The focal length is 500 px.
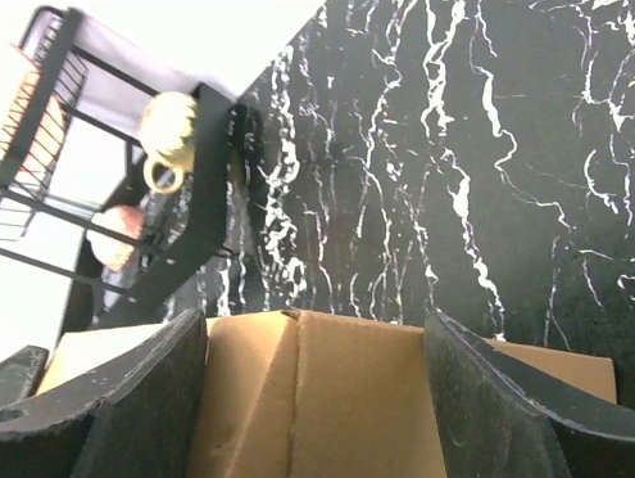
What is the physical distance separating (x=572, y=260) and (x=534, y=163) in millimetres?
67

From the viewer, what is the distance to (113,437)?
0.077 metres

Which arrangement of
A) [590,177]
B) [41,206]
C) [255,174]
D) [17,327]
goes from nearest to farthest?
[590,177]
[41,206]
[255,174]
[17,327]

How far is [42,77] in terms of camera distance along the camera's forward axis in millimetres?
522

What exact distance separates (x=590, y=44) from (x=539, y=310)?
0.519 ft

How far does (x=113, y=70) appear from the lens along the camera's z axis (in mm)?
686

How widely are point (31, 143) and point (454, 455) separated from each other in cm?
47.8

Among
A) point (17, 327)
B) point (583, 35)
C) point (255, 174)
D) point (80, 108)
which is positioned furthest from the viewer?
point (17, 327)

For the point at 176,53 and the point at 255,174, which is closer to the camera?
the point at 255,174

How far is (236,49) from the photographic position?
67.1 centimetres

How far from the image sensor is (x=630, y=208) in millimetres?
247

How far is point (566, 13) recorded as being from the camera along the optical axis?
0.313 meters

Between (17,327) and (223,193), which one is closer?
(223,193)

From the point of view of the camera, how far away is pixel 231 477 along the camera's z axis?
110 millimetres

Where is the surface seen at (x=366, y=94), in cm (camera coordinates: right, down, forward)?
(4.4, -13.1, 46.2)

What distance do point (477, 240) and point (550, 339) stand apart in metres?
0.080

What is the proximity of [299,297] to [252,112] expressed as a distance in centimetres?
30.8

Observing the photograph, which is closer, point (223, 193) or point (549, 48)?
point (549, 48)

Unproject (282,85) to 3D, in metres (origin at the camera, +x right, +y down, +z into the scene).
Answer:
(-0.041, -0.183, 0.610)

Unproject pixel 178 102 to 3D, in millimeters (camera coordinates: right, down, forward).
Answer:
(-182, -179, 668)

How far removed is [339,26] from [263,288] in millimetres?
288

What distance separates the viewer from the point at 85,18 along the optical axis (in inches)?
24.57

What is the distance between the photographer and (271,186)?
21.87 inches
